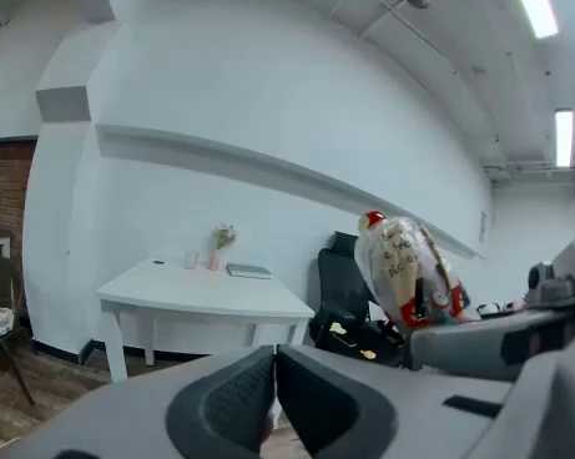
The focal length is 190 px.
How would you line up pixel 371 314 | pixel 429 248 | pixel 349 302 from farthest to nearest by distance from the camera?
pixel 371 314 > pixel 349 302 > pixel 429 248

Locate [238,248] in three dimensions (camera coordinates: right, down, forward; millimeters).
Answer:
(-319, 125, 1200)

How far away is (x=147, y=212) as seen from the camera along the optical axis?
979 millimetres

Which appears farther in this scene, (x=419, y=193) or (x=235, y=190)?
(x=419, y=193)

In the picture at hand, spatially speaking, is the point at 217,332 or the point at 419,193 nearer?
the point at 217,332

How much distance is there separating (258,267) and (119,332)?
858 mm

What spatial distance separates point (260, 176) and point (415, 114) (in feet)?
6.102

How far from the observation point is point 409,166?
1624 mm

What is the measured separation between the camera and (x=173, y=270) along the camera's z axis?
0.872 m

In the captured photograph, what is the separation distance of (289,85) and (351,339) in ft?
5.893

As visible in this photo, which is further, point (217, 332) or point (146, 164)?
point (217, 332)

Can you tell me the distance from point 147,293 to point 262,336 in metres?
0.971

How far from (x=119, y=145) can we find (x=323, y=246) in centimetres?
159.5

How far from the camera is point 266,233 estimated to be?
1.269 m

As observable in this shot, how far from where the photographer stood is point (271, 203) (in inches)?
50.26

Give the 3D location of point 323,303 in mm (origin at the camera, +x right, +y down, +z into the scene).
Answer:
(216, 429, 1038)

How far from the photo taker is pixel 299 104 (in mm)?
1171

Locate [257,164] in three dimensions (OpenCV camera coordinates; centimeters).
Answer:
(-19.6, -44.3, 123.3)

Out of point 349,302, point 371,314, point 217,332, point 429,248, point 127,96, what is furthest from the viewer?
point 371,314

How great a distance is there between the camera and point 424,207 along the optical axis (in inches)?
68.50

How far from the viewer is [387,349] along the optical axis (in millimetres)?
1094

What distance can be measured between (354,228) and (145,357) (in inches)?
76.30

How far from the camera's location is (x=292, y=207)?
133.6cm
